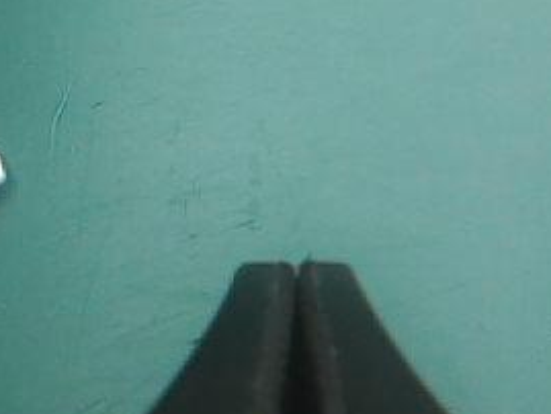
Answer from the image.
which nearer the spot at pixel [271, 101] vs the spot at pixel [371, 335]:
the spot at pixel [371, 335]
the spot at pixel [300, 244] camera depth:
35.5 centimeters
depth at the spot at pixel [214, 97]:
36.0 centimeters
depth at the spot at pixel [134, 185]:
35.9 centimeters
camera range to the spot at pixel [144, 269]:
35.6 centimeters
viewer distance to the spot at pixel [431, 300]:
35.1 centimeters
